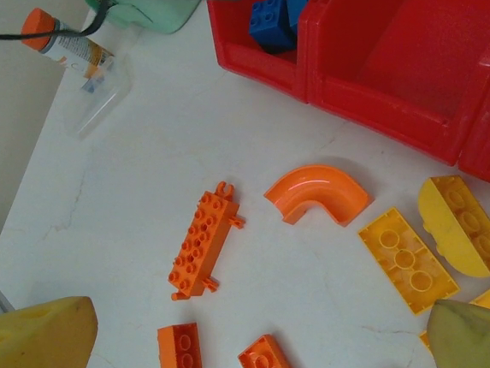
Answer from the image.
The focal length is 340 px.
[request] The orange lego at (214, 219) and the blue lego at (271, 32): which one is farther from the gripper's fingertips?
A: the blue lego B: the orange lego
[reply] A
[request] From the gripper's fingertips, which is farther away: the orange brick at (178, 340) or the orange arch at (316, 185)?
A: the orange brick B: the orange arch
[reply] A
